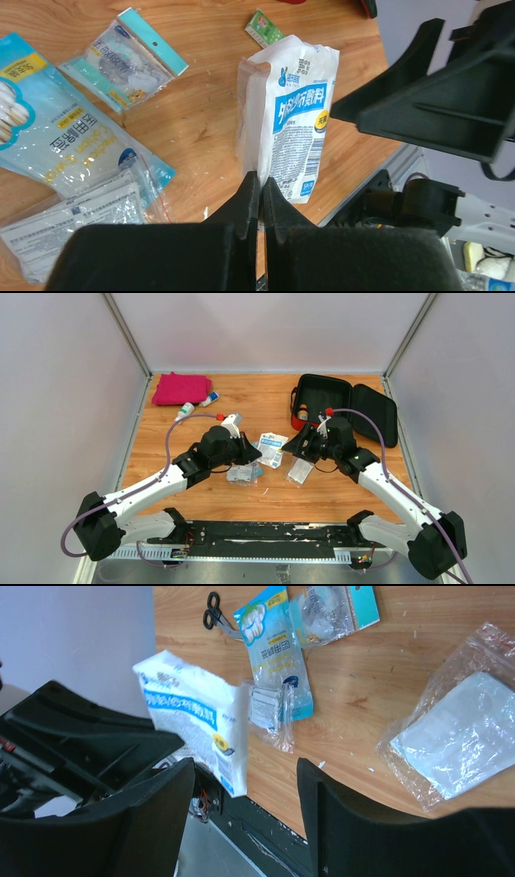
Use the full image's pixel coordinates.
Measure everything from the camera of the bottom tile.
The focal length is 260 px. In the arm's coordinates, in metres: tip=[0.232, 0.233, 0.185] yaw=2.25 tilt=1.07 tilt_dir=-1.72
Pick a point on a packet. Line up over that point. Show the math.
Packet: at (193, 710)
Going straight down, the gripper lands at: (383, 732)
Error right in the image ≈ -0.043 m
Error up in the image ≈ 0.028 m
Image right, in the arm's axes = (cos(yaw), sin(yaw)) = (cos(2.25), sin(2.25)) = (-0.628, 0.778)
Image up, in the arm's axes = (-sin(yaw), cos(yaw)) = (-0.778, -0.628)
Move = error right * image right + error up * image up = -0.043 * (-0.628, 0.778) + 0.028 * (-0.778, -0.628) = (0.005, -0.051) m
Target = tip + move = (0.232, 0.233) + (0.005, -0.051) = (0.237, 0.182) m
Distance to move = sqrt(0.005^2 + (-0.051)^2) = 0.051 m
Lined up to begin with (within 0.02 m)? 0.051 >= 0.02, so no
